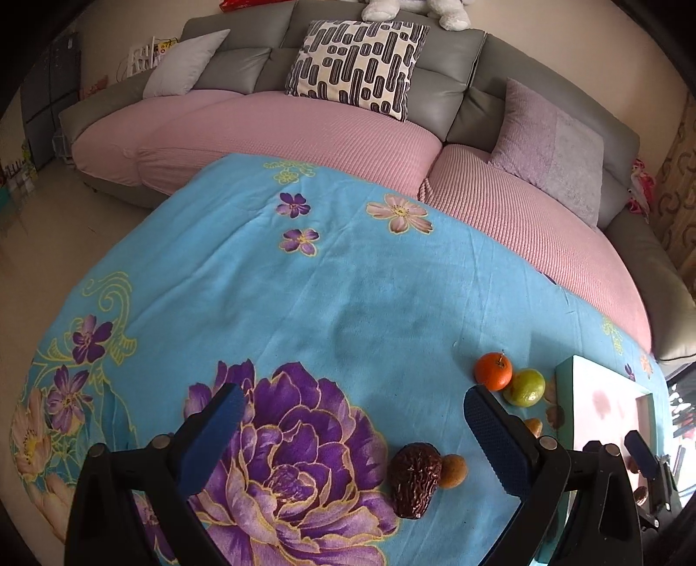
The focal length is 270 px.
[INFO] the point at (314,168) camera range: 34 cm
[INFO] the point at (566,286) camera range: 36 cm
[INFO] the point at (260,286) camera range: 22 cm
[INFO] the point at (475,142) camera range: 68 cm
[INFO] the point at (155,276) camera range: 20 cm
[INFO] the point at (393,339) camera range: 22 cm
